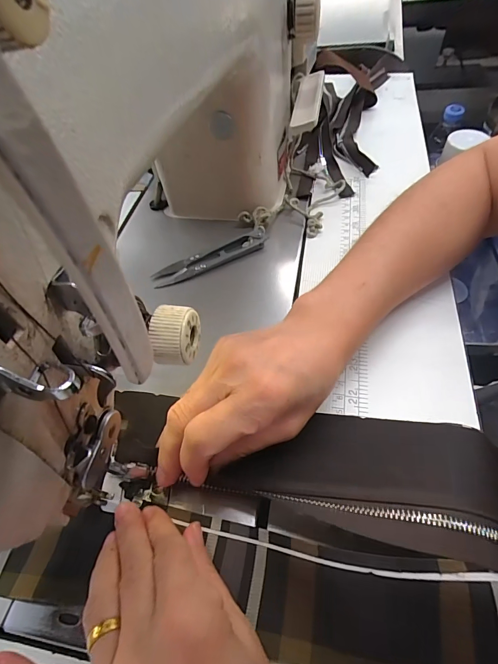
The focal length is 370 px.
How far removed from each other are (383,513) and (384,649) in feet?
0.176

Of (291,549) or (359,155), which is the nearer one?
(291,549)

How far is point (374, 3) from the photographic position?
1228 millimetres

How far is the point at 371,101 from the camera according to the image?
0.472 m

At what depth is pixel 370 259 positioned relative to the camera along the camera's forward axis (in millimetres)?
250

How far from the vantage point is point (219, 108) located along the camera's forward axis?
278mm

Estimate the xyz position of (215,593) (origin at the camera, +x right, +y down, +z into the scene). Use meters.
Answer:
(-0.013, 0.100, 0.139)

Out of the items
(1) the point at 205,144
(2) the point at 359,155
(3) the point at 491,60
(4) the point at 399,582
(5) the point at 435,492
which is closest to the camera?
(4) the point at 399,582

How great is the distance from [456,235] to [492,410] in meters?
0.136

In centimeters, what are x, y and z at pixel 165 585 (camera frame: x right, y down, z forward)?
(-3.2, 9.9, 14.2)

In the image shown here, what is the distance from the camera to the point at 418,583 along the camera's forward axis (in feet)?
0.522

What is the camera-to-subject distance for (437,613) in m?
0.157

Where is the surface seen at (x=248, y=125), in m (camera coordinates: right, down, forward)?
(0.000, -0.163, 0.290)

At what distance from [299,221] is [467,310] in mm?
391

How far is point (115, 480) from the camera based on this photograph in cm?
21.4

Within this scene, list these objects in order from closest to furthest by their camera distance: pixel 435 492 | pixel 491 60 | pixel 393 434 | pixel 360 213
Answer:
pixel 435 492 < pixel 393 434 < pixel 360 213 < pixel 491 60

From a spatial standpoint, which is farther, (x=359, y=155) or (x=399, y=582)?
(x=359, y=155)

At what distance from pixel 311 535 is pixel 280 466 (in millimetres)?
40

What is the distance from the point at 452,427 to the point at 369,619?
11.3 cm

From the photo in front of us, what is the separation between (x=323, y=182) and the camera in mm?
377

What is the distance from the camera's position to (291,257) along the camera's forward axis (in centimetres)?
33.2

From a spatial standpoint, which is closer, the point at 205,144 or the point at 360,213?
the point at 205,144

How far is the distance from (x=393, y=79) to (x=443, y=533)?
587mm
